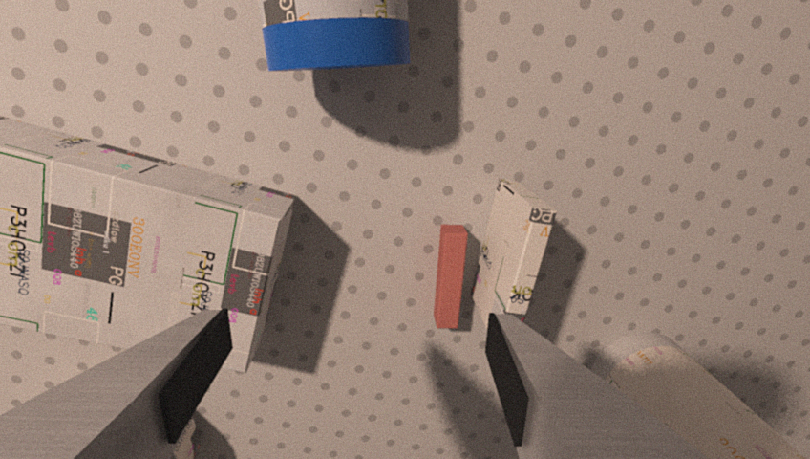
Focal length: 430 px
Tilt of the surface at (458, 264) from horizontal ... 1°
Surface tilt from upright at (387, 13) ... 46°
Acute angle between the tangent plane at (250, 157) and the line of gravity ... 90°
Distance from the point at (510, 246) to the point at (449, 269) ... 0.04 m
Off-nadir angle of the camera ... 20°
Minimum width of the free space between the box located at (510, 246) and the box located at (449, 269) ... 0.01 m
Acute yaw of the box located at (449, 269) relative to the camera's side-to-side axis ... 87°
